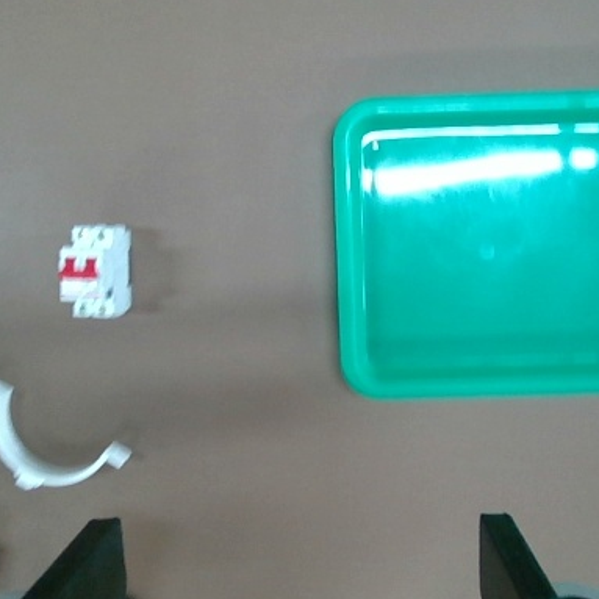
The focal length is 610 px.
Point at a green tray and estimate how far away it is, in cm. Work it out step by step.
Location: (527, 233)
Edge pixels: (526, 94), (535, 393)
Span in the image = √((535 − 526)² + (393 − 94)²) = 299 px
Actual span ≈ 26.0 cm
Depth = focal length × actual span ÷ span in the image = 610 × 26.0 ÷ 299 = 53.0 cm
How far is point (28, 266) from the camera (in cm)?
56.6
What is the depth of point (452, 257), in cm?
55.5
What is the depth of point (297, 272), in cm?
56.0
